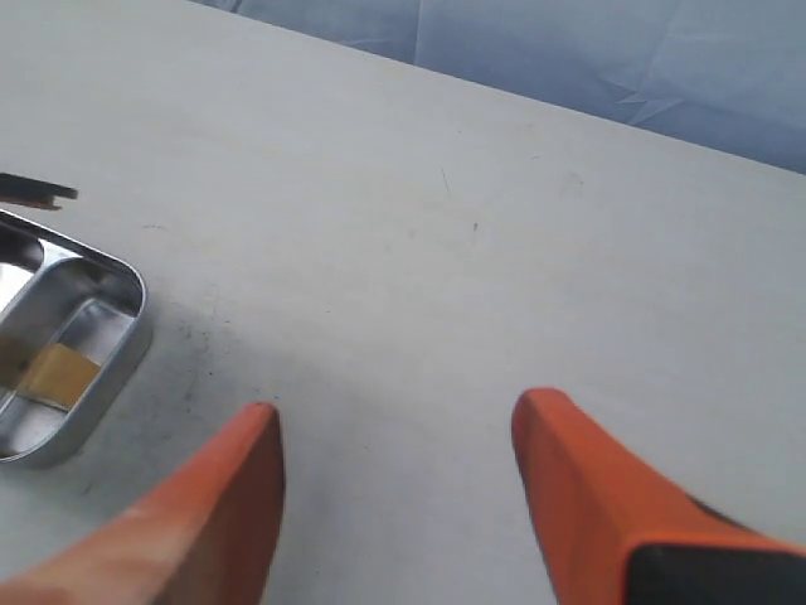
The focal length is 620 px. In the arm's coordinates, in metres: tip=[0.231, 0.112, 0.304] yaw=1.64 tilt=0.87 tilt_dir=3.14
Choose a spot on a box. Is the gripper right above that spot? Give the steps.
Box: at (120, 347)
Spot straight below the gripper: (344, 574)
Offset right in the picture ~ -0.152 m
Offset up in the picture ~ 0.126 m
Picture right, in the arm's axes = (cos(yaw), sin(yaw)) = (cos(1.64), sin(1.64)) = (-0.069, 0.998)
Picture up, in the arm's axes = (-sin(yaw), cos(yaw)) = (-0.998, -0.069)
Move = offset right * picture right + offset up * picture up = -0.152 * (-0.069, 0.998) + 0.126 * (-0.998, -0.069) = (-0.115, -0.160) m
Goal = tip + move = (0.231, 0.112) + (-0.115, -0.160) = (0.116, -0.048) m
Distance to move = sqrt((-0.115)**2 + (-0.160)**2) = 0.197 m
Lined up (within 0.02 m)? 0.197 >= 0.02, so no
